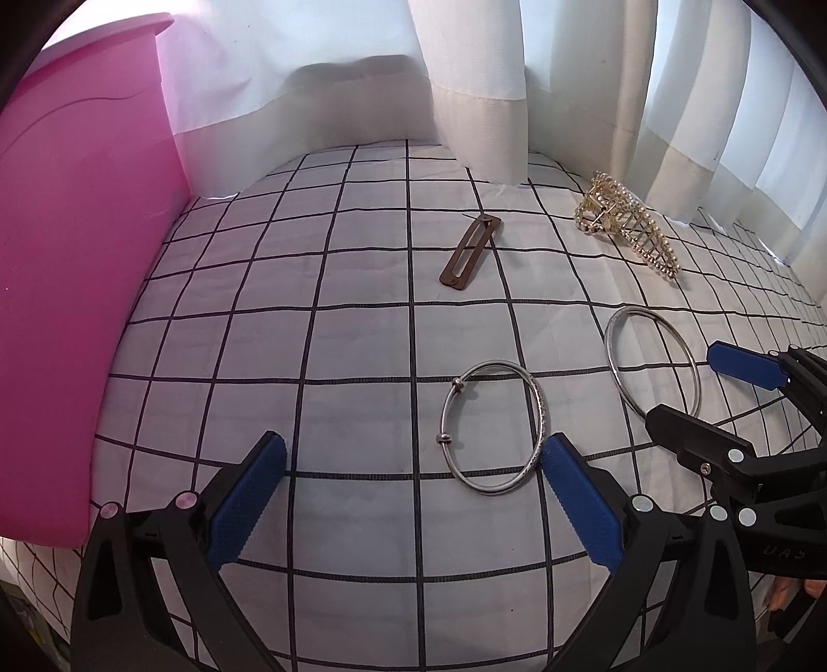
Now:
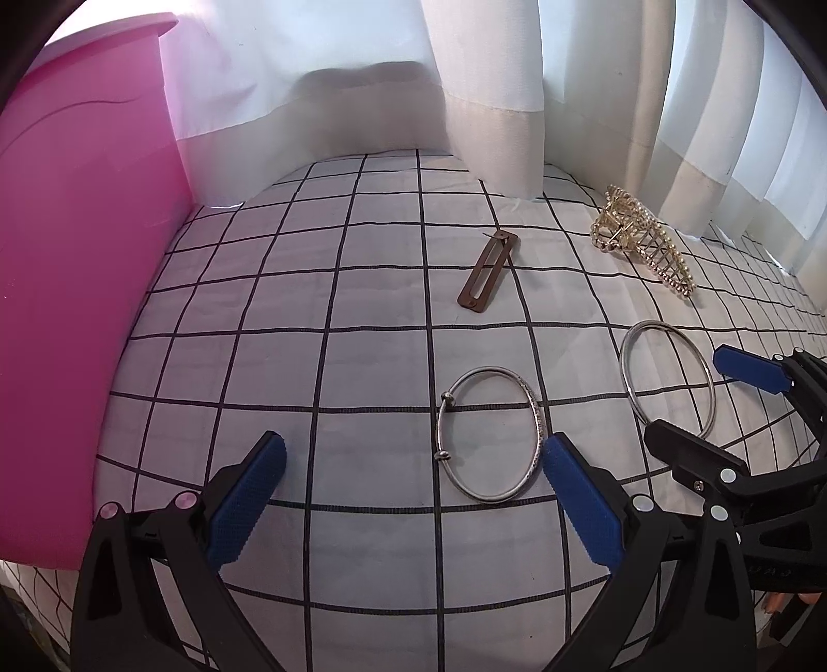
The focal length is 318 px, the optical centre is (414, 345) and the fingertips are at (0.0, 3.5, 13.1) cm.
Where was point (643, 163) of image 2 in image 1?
[628, 148]
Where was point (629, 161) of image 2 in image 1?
[614, 146]
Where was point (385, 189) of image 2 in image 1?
[374, 177]
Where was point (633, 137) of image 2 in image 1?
[618, 123]
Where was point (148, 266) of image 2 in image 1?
[146, 255]
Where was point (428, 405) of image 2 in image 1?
[408, 375]
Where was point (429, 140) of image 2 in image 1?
[418, 130]
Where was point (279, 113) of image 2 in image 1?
[274, 107]
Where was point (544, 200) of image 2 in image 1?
[528, 186]
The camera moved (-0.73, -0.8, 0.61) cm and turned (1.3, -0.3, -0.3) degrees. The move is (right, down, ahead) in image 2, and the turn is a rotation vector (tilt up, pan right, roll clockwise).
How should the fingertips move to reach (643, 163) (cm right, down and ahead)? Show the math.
Match in image 1: (628, 148)
Lens distortion: too large to triangulate
Depth by eye ≈ 16.3 cm
Right of the camera ≈ 17.3 cm
Down from the camera ≈ -13.7 cm
Offset = (right, down, depth) - fingertips = (17.3, -13.7, 16.3) - (0.0, 3.5, 13.1) = (17.3, -17.2, 3.2) cm
Between the fingers? no
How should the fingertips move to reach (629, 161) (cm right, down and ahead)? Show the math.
Match in image 1: (614, 146)
Lens distortion: too large to triangulate
Depth by eye ≈ 16.8 cm
Right of the camera ≈ 16.3 cm
Down from the camera ≈ -13.9 cm
Offset = (right, down, depth) - fingertips = (16.3, -13.9, 16.8) - (0.0, 3.5, 13.1) = (16.3, -17.4, 3.7) cm
Between the fingers? no
